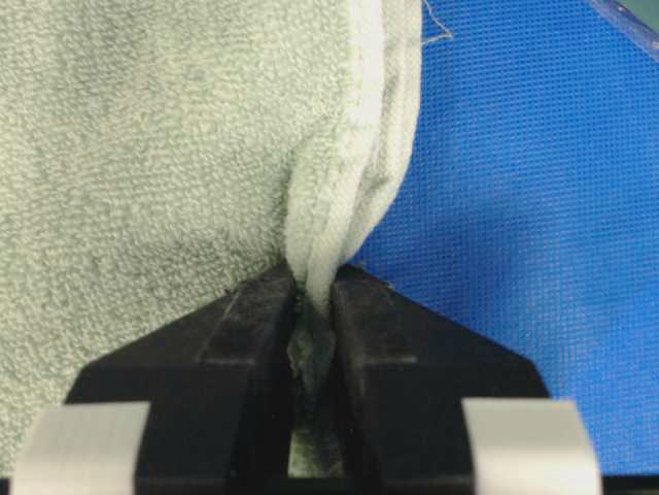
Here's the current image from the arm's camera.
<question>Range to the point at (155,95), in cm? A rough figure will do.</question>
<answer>Close to 16 centimetres.</answer>
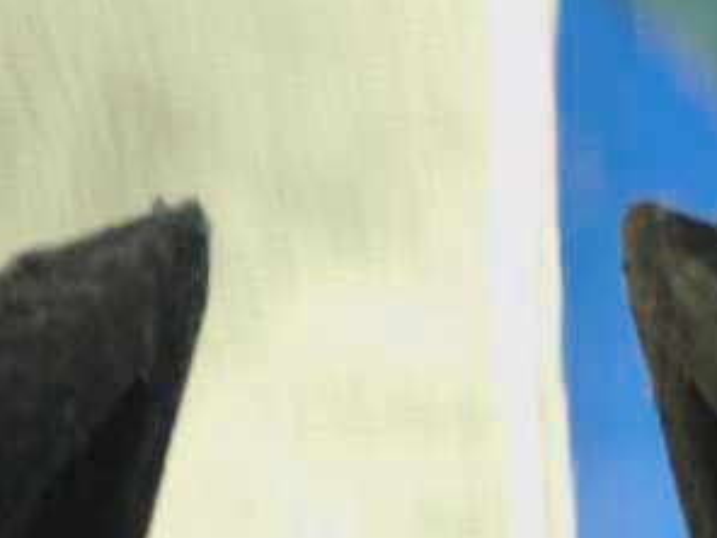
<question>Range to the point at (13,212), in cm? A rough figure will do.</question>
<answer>Close to 28 centimetres.</answer>
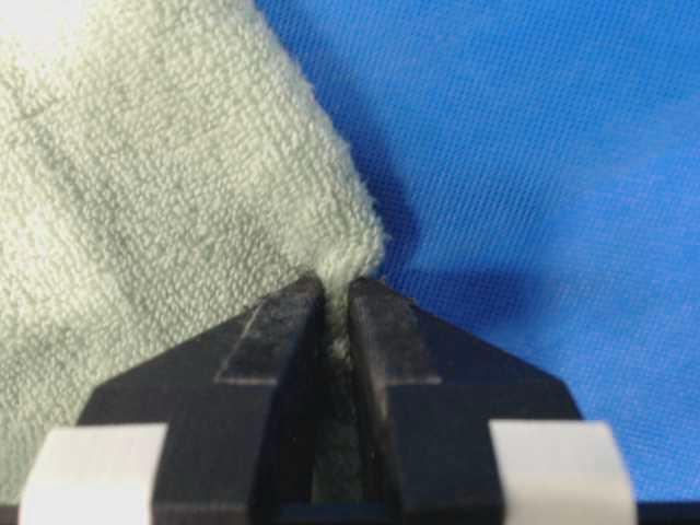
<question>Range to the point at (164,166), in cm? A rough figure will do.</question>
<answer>Close to 16 centimetres.</answer>
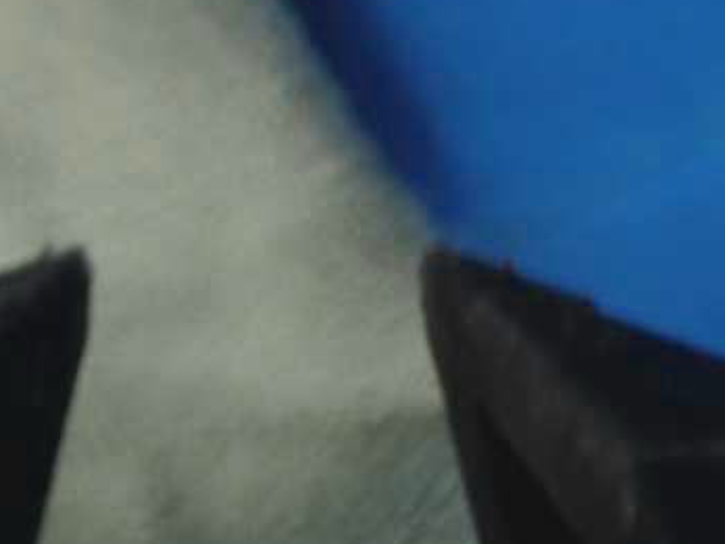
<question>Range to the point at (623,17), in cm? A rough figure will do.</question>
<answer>Close to 23 centimetres.</answer>
